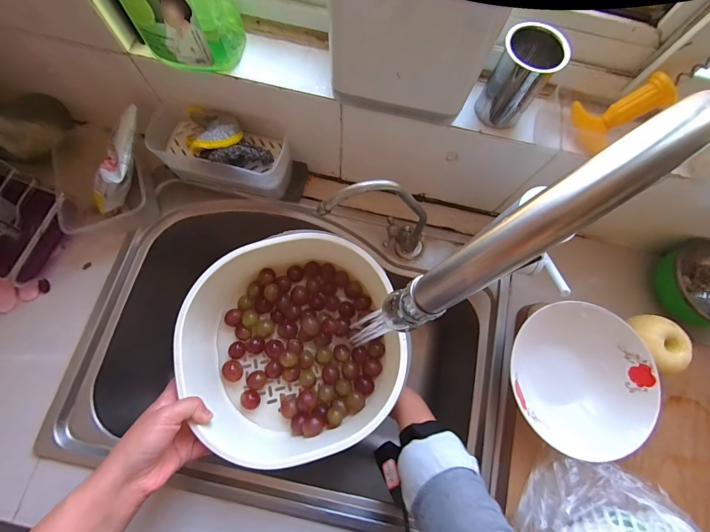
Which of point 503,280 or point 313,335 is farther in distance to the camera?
point 503,280

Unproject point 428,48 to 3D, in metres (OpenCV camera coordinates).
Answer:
(0.064, -0.190, 0.280)

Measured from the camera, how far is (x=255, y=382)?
16.33 inches

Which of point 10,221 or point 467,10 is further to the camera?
point 10,221

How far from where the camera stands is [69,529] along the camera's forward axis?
0.837 feet

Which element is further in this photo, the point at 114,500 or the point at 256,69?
the point at 256,69

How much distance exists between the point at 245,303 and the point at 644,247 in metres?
0.640

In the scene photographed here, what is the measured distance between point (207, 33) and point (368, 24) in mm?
170

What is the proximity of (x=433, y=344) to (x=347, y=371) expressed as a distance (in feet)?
0.864

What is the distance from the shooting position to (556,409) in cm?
39.4

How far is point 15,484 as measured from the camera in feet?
1.394

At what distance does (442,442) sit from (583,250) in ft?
1.815

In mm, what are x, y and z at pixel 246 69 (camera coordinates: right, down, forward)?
(-123, -224, 365)

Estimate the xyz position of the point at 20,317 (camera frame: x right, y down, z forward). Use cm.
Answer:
(-47.2, 7.3, 45.4)

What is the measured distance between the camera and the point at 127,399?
1.576 ft

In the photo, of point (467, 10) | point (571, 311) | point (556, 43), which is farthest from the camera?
point (571, 311)

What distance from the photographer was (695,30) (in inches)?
11.35

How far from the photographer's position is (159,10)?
0.298m

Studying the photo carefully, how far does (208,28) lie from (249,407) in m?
0.424

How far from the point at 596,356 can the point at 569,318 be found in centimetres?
6.3

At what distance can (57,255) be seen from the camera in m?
0.457

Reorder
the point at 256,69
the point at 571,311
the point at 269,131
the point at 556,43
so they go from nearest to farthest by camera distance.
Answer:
the point at 556,43 < the point at 256,69 < the point at 571,311 < the point at 269,131

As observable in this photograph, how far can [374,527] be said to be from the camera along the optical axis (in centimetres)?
42.4
